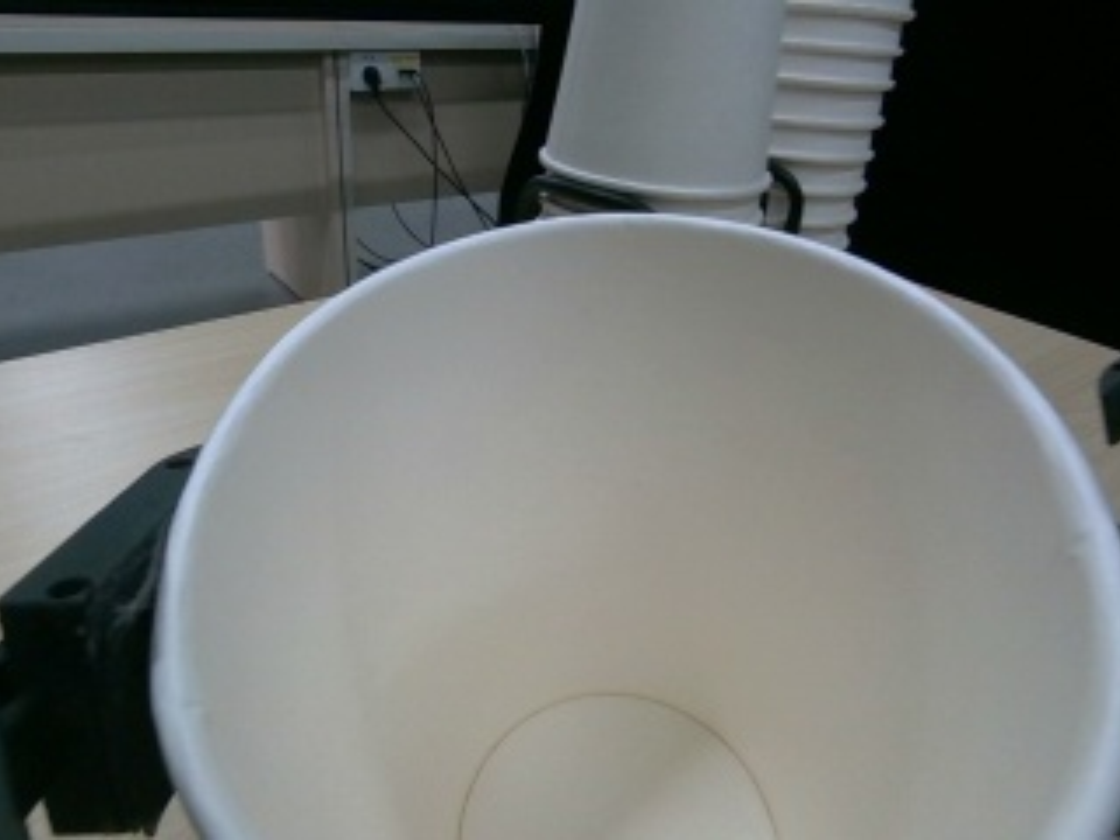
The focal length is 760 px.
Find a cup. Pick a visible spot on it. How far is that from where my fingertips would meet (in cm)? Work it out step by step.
Where the fingertips would meet: pixel (575, 471), depth ≈ 11.4 cm
Cup: pixel (645, 561), depth ≈ 10.9 cm
Forward = object depth - fingertip depth = 10.9 - 11.4 = -0.5 cm
Right of the fingertips ≈ 1.0 cm
Down from the fingertips ≈ 1.3 cm
Total distance = √(forward² + right² + down²) = √((-0.5)² + 1.0² + 1.3²) = 1.7 cm
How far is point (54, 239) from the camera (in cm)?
142.9
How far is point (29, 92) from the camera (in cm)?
130.2
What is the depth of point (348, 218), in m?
1.748
